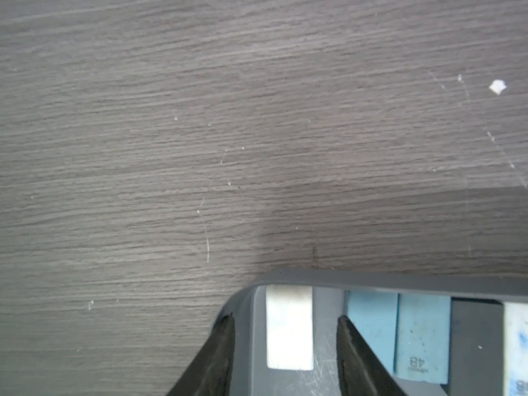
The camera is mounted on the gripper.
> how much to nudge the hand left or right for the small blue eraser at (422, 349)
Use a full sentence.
Relative to the jaws, the side-to-side position of the small blue eraser at (422, 349) is 2.6 inches right.
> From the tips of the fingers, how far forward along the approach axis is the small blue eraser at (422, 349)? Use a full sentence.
Depth-wise, along the approach, the small blue eraser at (422, 349) lies in front of the fingers by 0.2 inches.
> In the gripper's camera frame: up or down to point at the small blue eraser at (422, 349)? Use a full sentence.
To be aimed dead at the small blue eraser at (422, 349), I should move in my camera view down.
